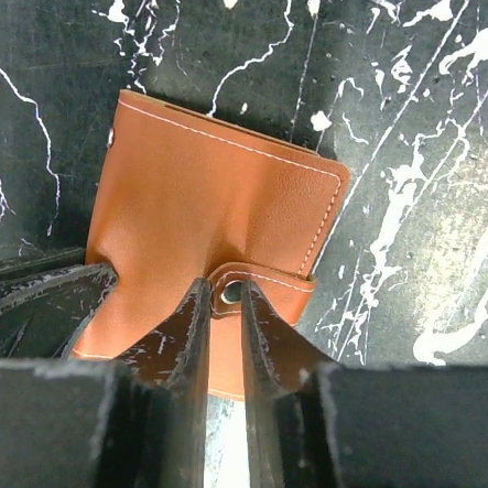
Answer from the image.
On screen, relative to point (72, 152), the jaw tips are lower.
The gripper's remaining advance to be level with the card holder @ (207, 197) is 24 mm.
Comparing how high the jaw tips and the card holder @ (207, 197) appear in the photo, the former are lower.
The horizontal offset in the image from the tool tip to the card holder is 7 mm to the left.
